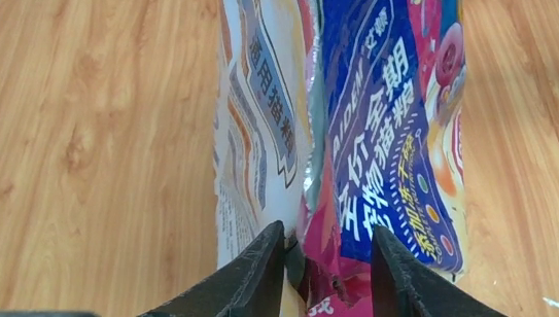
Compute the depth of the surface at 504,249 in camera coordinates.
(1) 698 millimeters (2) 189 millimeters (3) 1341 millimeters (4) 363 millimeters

(4)

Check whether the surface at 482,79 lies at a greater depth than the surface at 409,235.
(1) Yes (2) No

(1)

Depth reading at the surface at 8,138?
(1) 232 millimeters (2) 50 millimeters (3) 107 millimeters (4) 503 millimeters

(4)

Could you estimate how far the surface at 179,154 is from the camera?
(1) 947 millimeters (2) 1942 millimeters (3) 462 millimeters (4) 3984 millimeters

(3)

